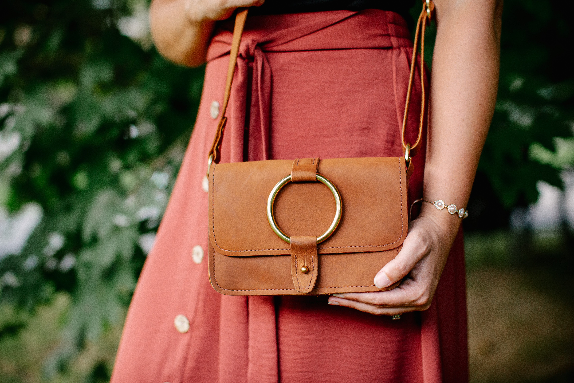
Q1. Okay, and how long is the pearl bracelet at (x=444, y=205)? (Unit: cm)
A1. 6 centimetres

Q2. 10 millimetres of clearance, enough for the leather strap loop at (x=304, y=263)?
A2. No

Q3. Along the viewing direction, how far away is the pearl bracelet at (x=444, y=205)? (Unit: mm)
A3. 476 millimetres

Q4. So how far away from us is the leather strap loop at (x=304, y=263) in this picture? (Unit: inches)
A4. 18 inches

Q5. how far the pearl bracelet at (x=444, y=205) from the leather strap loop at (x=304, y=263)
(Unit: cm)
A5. 17 centimetres

